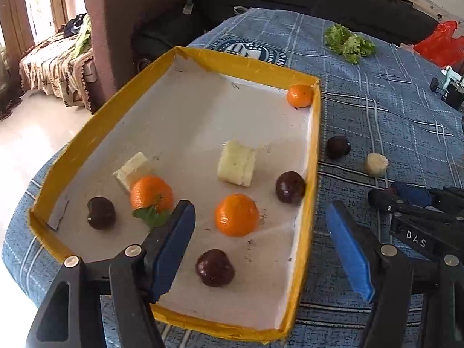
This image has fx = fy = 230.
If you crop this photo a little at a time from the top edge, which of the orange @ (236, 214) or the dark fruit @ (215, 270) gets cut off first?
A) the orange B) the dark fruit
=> A) the orange
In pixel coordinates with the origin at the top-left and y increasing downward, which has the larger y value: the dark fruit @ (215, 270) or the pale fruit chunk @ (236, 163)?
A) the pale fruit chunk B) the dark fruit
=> B) the dark fruit
